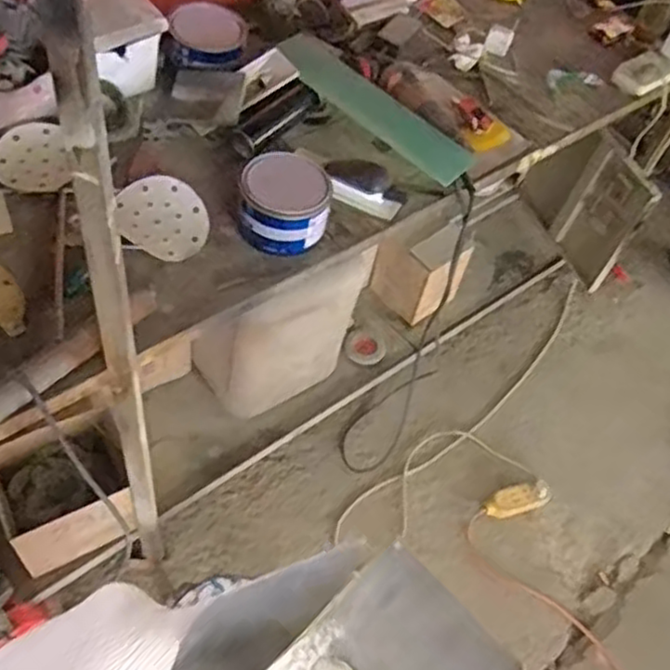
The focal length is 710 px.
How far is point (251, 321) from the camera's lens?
1.22 metres

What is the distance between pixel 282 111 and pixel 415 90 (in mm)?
247

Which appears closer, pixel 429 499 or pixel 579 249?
pixel 429 499

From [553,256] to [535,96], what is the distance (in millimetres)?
631

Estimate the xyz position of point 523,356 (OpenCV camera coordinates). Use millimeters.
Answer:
(484, 55, 1839)

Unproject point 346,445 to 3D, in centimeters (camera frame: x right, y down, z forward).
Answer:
(2.6, 25.6, 165.8)

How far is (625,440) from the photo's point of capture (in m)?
1.74

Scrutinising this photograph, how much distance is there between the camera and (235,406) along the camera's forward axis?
1389mm

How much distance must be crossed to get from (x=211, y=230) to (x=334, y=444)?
710mm

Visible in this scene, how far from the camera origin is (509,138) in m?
1.28

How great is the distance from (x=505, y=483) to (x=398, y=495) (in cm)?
24.6

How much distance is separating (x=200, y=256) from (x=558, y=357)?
3.735 ft

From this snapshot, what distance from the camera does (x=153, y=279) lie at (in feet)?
3.27

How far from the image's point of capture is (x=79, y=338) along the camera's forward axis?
863 mm

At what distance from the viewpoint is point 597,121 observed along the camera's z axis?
4.440ft

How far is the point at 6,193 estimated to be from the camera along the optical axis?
1009mm

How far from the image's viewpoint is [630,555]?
1598 millimetres

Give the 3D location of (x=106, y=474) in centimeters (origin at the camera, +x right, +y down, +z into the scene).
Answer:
(-40.1, 24.5, 125.2)

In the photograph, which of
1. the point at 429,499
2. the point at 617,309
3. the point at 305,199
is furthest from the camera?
the point at 617,309

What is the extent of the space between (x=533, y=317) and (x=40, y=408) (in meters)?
1.39

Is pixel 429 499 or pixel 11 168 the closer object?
pixel 11 168

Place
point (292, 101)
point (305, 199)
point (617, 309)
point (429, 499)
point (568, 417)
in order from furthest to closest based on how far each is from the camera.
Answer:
1. point (617, 309)
2. point (568, 417)
3. point (429, 499)
4. point (292, 101)
5. point (305, 199)

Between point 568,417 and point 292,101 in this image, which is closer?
point 292,101
